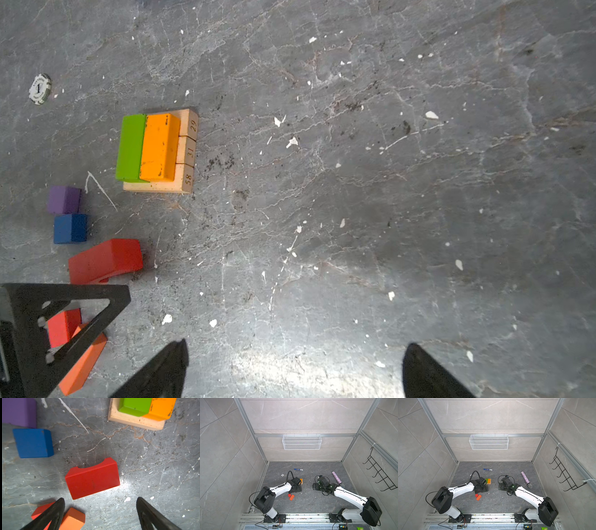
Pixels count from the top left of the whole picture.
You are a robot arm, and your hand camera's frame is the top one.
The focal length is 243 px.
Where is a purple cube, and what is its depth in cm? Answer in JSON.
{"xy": [64, 199], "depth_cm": 27.7}
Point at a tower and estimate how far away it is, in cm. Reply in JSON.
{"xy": [158, 151], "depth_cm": 22.4}
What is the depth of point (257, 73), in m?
0.234
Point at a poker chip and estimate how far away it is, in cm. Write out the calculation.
Pixel: (39, 89)
Edge pixels: (34, 103), (47, 75)
Size in the image = sqrt((47 - 34)**2 + (103 - 75)**2) = 31 px
Actual size ~ 4.0 cm
Depth = focal length * actual size / size in the image = 243 * 4.0 / 31 = 31.4 cm
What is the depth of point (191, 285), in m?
0.233
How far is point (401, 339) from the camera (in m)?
0.177
